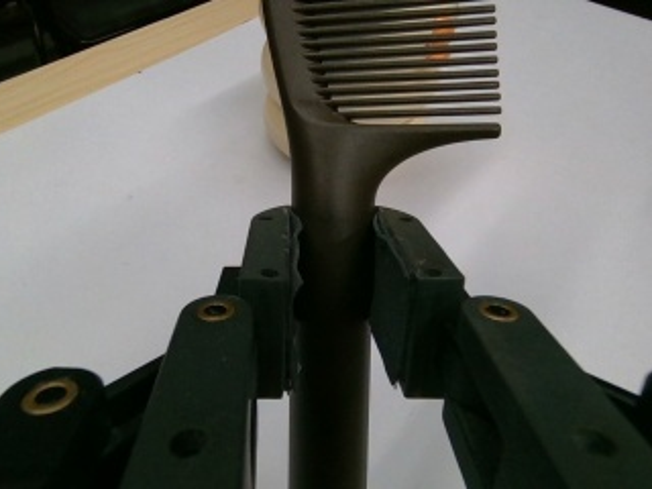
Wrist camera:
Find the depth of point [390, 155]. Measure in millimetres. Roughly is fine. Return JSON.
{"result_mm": 98}
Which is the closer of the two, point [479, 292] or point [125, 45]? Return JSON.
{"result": "point [479, 292]"}
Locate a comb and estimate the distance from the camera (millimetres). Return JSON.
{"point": [333, 219], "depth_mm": 98}
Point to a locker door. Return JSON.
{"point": null}
